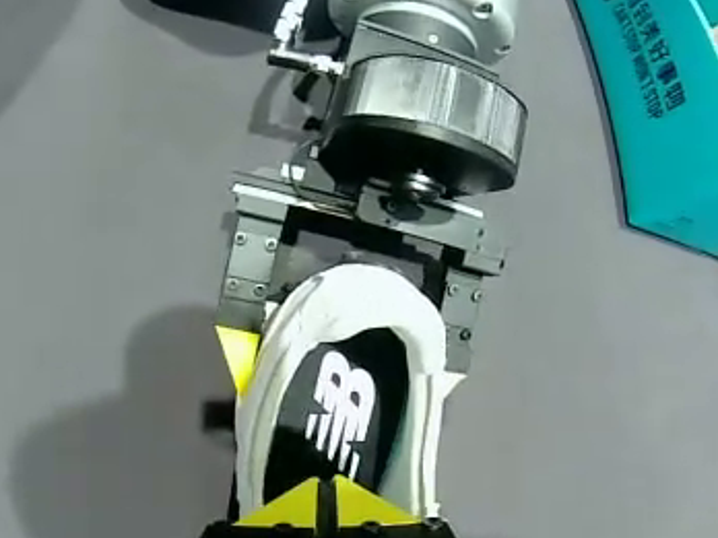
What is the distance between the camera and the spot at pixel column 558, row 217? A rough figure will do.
About 30 cm
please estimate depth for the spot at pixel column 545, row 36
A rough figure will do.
About 35 cm
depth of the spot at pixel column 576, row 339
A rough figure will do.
About 29 cm
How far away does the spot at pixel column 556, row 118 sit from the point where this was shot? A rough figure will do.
About 33 cm
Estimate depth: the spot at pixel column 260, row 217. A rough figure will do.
About 19 cm
